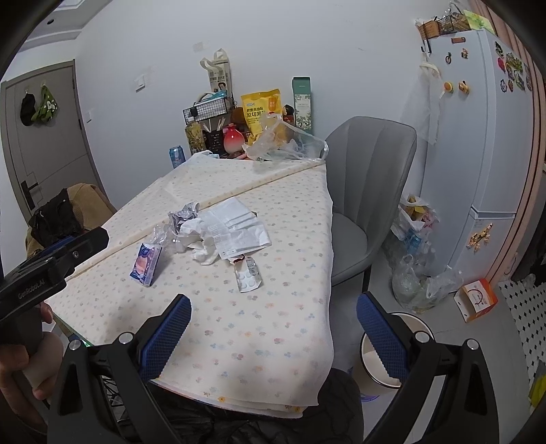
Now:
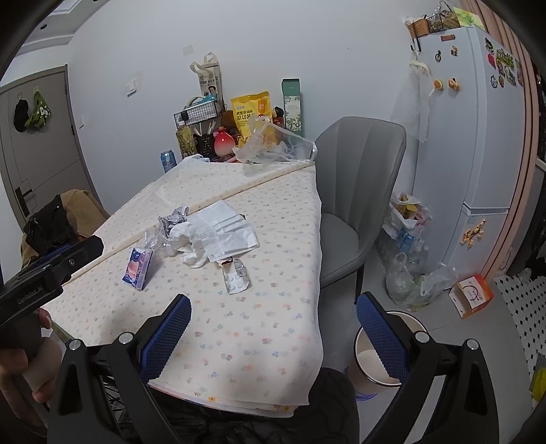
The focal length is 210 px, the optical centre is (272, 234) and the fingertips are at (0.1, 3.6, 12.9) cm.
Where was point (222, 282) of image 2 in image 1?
[234, 280]
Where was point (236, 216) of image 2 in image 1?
[248, 213]
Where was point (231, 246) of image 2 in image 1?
[243, 244]
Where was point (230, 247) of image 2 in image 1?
[242, 245]
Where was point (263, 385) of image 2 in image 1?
[275, 386]
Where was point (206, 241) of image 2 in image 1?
[217, 238]
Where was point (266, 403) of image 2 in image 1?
[278, 404]
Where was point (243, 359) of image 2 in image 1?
[255, 359]
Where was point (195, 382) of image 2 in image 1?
[205, 381]
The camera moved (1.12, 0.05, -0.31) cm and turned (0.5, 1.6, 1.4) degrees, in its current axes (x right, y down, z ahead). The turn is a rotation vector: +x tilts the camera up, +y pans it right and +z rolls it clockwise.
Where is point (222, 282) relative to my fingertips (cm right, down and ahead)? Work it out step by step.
Match in image 1: (234, 280)
Lens distortion: small
With the camera's turn undone = (234, 280) rotated by (-0.5, -1.6, -1.4) degrees = (229, 283)
Shift in x = 229 - 222 = 7 px, too small to triangulate
Depth ≈ 30.9 cm
Right of the camera ≈ -7.7 cm
Down from the camera ≈ 7.4 cm
Offset = (right, down, depth) - fingertips = (-7.7, 7.4, 30.9) - (0.1, 3.6, 12.9) = (-7.8, 3.8, 18.0) cm
Between the fingers? no
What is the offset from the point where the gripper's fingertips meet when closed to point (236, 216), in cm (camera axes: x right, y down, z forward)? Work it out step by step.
Match in image 1: (248, 213)
Lens distortion: small
With the camera's turn undone = (248, 213) rotated by (-0.5, -1.6, -1.4) degrees = (242, 215)
Shift in x = 242 - 236 = 6 px, too small to triangulate
Depth ≈ 37.6 cm
Right of the camera ≈ -6.6 cm
Down from the camera ≈ -3.2 cm
Offset = (right, down, depth) - fingertips = (-6.6, -3.2, 37.6) - (0.1, 3.6, 12.9) = (-6.7, -6.8, 24.7) cm
Between the fingers? no
